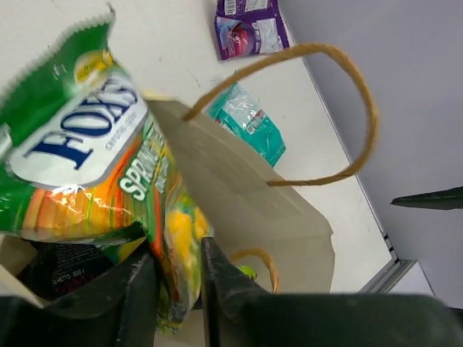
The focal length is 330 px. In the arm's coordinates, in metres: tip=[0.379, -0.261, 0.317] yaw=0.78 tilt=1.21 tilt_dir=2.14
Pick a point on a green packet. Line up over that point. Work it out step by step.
Green packet: pixel (80, 169)
Spot straight below the gripper: (69, 277)
Gap right in the picture ~ -0.049 m (measured parallel to the ground, though from here the point appears right of the landing spot)
Gap up in the picture ~ 0.020 m
Picture right, in the arm's axes = (cos(yaw), sin(yaw)) = (cos(0.78), sin(0.78)) = (0.711, 0.703)
Picture up, in the arm's axes = (-sin(yaw), cos(yaw)) = (-0.703, 0.711)
Move = gap right * picture right + gap up * picture up = -0.049 * (0.711, 0.703) + 0.020 * (-0.703, 0.711) = (-0.049, -0.020) m
Target = tip + move = (0.379, -0.261) + (-0.049, -0.020) = (0.330, -0.281) m
Distance to move = sqrt((-0.049)**2 + (-0.020)**2) = 0.053 m
Lined up before the move (within 0.02 m)? 0.053 >= 0.02, so no
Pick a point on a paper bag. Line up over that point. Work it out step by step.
Paper bag: pixel (254, 207)
Spot straight below the gripper: (69, 277)
Gap right in the picture ~ 0.106 m
Gap up in the picture ~ 0.050 m
Picture right, in the arm's axes = (cos(yaw), sin(yaw)) = (cos(0.78), sin(0.78)) = (0.711, 0.703)
Picture up, in the arm's axes = (-sin(yaw), cos(yaw)) = (-0.703, 0.711)
Move = gap right * picture right + gap up * picture up = 0.106 * (0.711, 0.703) + 0.050 * (-0.703, 0.711) = (0.040, 0.110) m
Target = tip + move = (0.379, -0.261) + (0.040, 0.110) = (0.419, -0.151) m
Distance to move = sqrt(0.040**2 + 0.110**2) = 0.117 m
Lined up before the move (within 0.02 m)? 0.117 >= 0.02, so no
